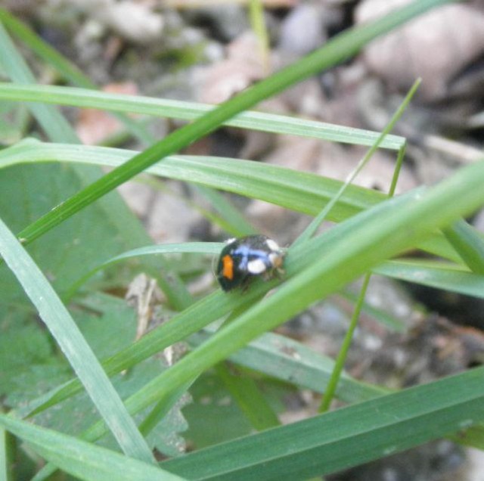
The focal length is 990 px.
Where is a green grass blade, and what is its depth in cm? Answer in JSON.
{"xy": [227, 304], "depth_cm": 8.5}
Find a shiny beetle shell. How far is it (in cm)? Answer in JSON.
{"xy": [248, 261], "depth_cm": 9.1}
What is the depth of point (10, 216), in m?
0.118
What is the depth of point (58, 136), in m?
0.125
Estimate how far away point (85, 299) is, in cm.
12.1
